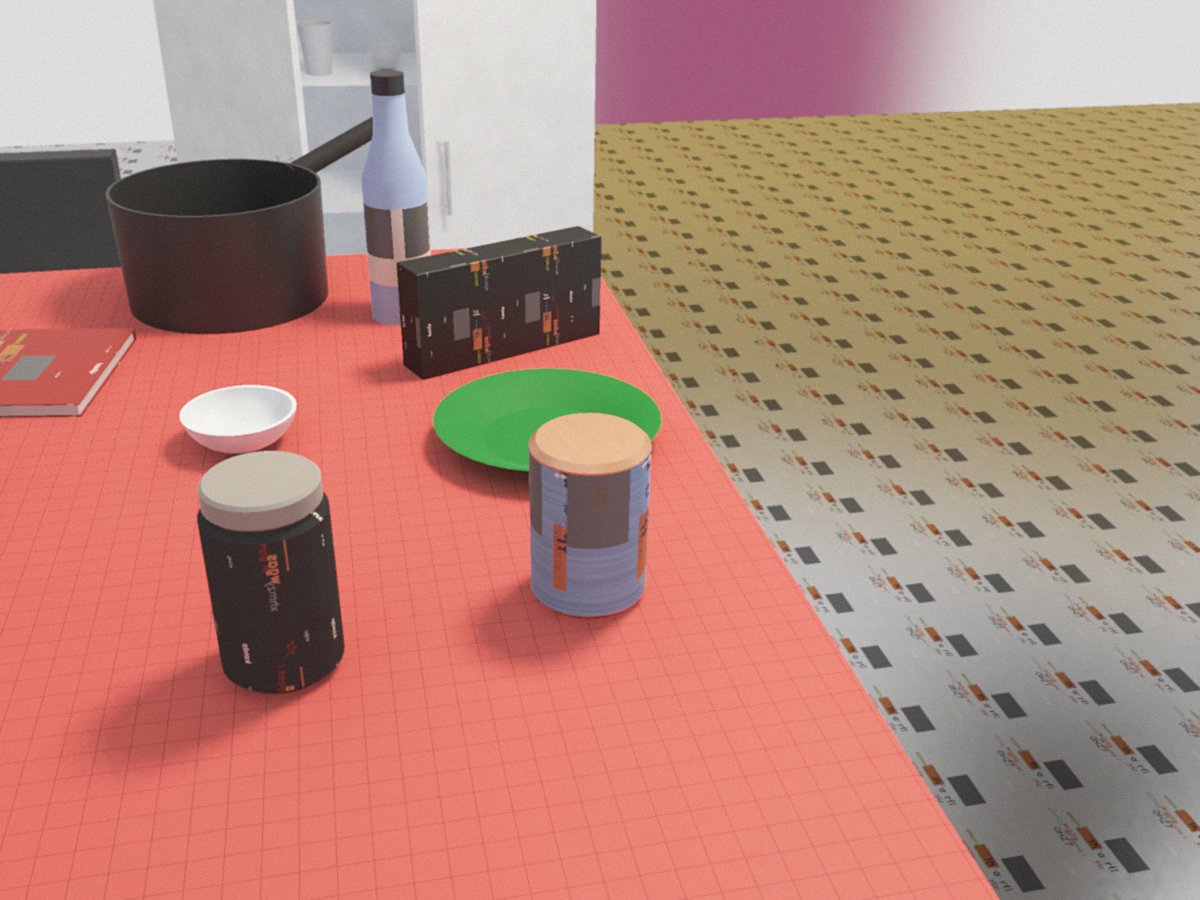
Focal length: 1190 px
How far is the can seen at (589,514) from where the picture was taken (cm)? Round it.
around 70 centimetres
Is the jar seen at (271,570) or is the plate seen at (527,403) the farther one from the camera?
the plate
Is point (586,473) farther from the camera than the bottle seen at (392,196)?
no
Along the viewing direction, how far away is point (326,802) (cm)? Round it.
around 60 centimetres
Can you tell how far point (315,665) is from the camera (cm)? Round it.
around 67 centimetres
